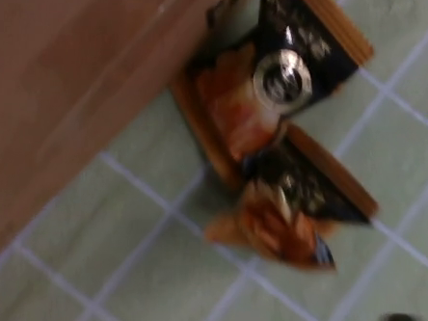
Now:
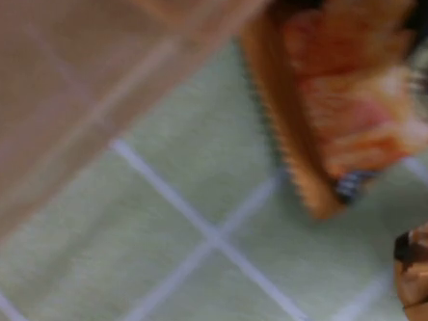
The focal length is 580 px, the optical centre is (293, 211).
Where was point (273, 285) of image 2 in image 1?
[211, 234]
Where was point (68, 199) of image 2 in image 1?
[78, 195]
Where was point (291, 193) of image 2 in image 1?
[215, 175]
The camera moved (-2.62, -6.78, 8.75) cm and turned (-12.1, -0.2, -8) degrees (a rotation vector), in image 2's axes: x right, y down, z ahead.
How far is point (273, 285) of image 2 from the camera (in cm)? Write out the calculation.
In image 1: (211, 234)
Lens distortion: small
Corrected for the turn = (211, 234) rotated by (12.1, 0.2, 8) degrees = (218, 99)
Disparity in y = 99 − 285 = -186 px
Pixels from centre = 99 − 211 = -112 px
Depth = (focal length × move down − pixels from centre × move ahead) ÷ disparity = (580 × (-6.78) − (-112) × 8.75) ÷ (-186) = (-3932.4 − (-980)) ÷ (-186) = -2952.4 ÷ (-186) = 15.9 cm
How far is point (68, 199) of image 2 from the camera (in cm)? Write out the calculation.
In image 1: (78, 195)
Lens distortion: small
Corrected for the turn = (78, 195) rotated by (12.1, 0.2, 8) degrees = (86, 39)
Disparity in y = 39 − 199 = -160 px
Pixels from centre = 39 − 211 = -172 px
Depth = (focal length × move down − pixels from centre × move ahead) ÷ disparity = (580 × (-6.78) − (-172) × 8.75) ÷ (-160) = (-3932.4 − (-1505)) ÷ (-160) = -2427.4 ÷ (-160) = 15.2 cm
